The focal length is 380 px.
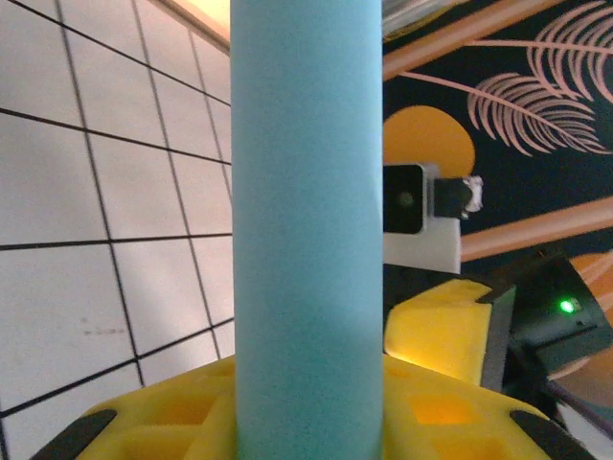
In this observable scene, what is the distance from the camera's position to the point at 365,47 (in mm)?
61

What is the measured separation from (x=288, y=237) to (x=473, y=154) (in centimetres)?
65.5

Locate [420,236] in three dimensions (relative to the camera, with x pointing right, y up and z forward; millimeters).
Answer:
(69, -2, 226)

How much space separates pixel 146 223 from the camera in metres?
0.360

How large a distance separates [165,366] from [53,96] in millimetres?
246

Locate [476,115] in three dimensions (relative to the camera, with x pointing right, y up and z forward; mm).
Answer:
(287, 195, 629)

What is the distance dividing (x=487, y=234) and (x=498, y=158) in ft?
0.411

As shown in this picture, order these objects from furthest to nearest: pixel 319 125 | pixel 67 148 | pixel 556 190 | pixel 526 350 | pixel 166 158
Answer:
pixel 556 190 > pixel 166 158 > pixel 67 148 > pixel 526 350 > pixel 319 125

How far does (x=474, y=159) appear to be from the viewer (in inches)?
24.83

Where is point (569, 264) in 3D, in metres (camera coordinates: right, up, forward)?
(0.169, -0.020, 0.240)

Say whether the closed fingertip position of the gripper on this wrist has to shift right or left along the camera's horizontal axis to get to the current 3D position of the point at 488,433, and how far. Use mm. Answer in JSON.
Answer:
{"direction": "right", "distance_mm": 27}

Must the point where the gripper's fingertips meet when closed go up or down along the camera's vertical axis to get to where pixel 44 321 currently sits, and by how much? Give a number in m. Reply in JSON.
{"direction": "down", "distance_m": 0.026}

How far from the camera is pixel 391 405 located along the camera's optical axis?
6.6 centimetres

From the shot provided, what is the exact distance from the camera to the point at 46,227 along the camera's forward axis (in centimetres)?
27.3

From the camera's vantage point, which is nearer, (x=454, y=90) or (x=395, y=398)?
(x=395, y=398)

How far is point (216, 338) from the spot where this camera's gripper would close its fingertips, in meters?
0.335

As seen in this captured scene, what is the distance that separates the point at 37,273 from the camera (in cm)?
25.9

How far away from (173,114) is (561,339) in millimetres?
432

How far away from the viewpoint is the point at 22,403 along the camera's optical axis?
23.0 cm

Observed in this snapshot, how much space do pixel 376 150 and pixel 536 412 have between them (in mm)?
53

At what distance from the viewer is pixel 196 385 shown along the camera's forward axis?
2.86 inches

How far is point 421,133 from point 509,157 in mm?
146

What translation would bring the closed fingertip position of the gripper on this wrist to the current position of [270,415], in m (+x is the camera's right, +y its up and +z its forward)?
(-0.007, 0.007, -0.037)

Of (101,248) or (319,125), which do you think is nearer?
(319,125)

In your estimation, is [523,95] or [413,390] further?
[523,95]

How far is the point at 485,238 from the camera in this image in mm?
625

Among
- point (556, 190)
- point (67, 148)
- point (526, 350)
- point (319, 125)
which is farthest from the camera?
point (556, 190)
